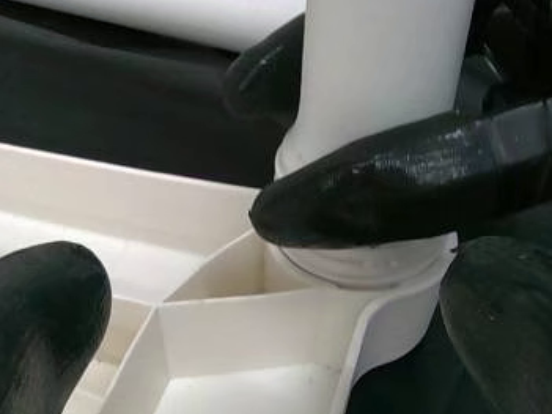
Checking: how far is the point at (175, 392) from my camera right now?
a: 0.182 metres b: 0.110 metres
a
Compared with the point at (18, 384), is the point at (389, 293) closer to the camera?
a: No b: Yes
a
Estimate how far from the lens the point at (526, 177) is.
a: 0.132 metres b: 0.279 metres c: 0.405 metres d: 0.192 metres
a
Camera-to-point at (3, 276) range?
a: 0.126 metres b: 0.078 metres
b
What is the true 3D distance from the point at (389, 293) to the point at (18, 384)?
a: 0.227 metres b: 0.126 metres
b
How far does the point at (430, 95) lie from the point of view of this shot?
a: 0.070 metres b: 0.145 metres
b
